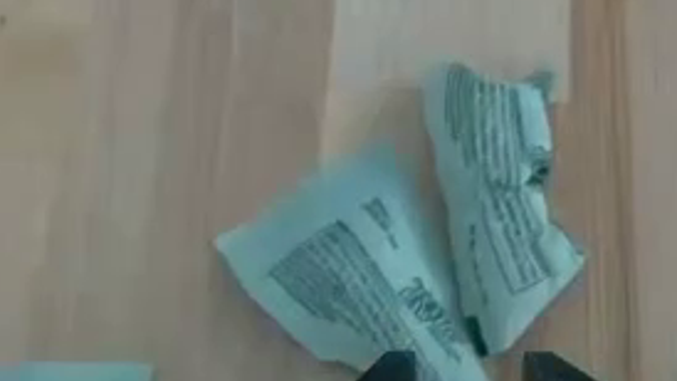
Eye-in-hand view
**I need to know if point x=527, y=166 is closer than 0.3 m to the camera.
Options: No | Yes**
Yes

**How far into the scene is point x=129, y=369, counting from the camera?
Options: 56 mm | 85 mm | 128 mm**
128 mm

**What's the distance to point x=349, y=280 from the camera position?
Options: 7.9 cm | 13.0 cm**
13.0 cm

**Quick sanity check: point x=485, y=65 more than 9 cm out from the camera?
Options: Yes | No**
Yes

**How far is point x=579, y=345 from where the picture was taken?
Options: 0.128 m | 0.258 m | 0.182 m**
0.128 m

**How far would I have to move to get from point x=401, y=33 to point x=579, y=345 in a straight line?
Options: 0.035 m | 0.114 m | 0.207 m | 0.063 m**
0.063 m

